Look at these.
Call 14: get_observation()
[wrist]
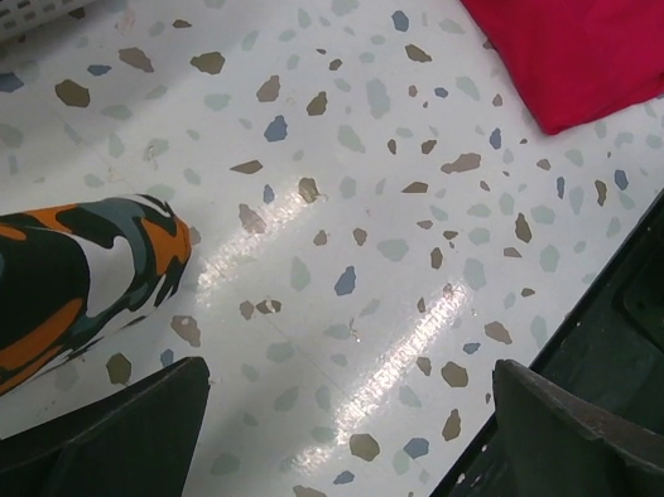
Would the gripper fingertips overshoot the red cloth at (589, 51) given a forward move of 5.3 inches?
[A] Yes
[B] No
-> [B]
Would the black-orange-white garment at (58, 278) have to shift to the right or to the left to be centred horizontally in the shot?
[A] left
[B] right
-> [B]
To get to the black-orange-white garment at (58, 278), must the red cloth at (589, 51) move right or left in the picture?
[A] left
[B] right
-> [A]
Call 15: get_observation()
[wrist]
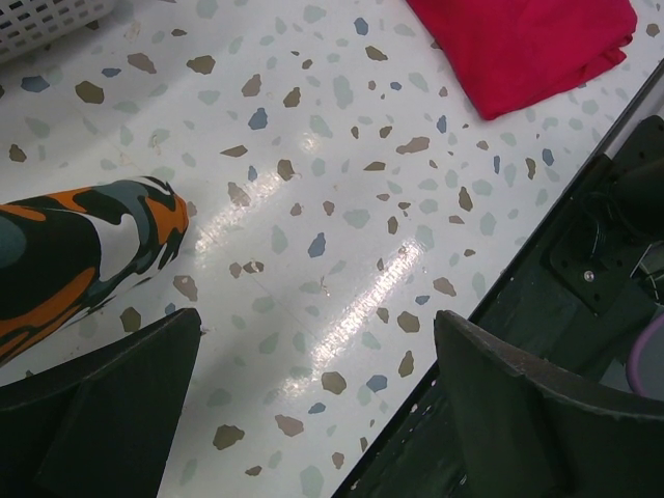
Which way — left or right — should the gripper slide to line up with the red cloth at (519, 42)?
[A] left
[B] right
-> [B]
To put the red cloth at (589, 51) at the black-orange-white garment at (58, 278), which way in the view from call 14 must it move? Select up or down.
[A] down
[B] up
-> [A]
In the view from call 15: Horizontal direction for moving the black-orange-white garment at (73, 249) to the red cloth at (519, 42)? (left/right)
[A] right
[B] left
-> [A]
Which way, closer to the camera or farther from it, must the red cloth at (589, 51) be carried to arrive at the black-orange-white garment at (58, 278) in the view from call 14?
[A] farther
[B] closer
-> [B]
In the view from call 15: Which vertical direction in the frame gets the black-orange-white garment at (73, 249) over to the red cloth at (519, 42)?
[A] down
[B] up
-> [B]
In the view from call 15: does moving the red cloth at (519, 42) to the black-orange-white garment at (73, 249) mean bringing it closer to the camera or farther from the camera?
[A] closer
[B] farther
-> [A]
